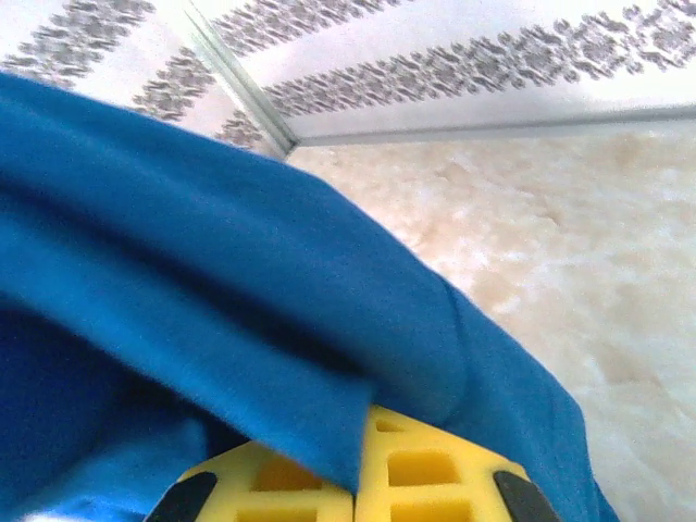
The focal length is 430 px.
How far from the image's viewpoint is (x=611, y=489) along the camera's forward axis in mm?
275

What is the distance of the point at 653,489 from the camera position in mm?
265

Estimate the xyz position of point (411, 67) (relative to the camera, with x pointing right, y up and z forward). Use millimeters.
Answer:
(84, 263, 567)

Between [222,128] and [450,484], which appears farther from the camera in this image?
[222,128]

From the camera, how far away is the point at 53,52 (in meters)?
0.59

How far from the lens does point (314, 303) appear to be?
0.248 feet

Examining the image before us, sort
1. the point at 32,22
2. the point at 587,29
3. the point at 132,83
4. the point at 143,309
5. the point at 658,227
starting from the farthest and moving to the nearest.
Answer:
1. the point at 132,83
2. the point at 32,22
3. the point at 587,29
4. the point at 658,227
5. the point at 143,309

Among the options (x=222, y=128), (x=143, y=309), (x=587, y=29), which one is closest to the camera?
(x=143, y=309)

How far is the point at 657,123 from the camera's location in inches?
16.59

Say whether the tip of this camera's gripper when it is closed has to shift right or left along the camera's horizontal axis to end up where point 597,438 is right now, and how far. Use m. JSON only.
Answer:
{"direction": "right", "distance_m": 0.173}

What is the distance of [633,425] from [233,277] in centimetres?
32.6

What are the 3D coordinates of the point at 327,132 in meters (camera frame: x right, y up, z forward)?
(-0.038, 0.246, 0.788)

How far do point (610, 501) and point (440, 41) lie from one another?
1.601ft

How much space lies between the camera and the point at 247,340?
0.222 feet

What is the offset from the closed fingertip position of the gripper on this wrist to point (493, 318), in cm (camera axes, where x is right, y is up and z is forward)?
(13.2, -1.3, 29.8)

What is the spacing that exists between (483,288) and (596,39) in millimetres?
271

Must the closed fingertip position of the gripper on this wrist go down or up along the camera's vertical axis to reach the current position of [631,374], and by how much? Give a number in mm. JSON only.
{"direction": "down", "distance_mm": 44}

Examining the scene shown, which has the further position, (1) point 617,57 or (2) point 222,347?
(1) point 617,57

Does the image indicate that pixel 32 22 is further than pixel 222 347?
Yes

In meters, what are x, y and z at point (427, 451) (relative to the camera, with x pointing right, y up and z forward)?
(0.013, -0.031, 0.070)

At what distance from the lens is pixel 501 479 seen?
62 mm

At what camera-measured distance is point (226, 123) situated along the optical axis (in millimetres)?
785

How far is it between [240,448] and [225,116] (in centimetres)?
80.0

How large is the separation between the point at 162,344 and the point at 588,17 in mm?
498

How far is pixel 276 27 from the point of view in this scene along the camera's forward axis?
25.03 inches

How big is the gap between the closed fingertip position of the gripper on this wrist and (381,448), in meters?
0.02

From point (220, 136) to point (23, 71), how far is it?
0.29m
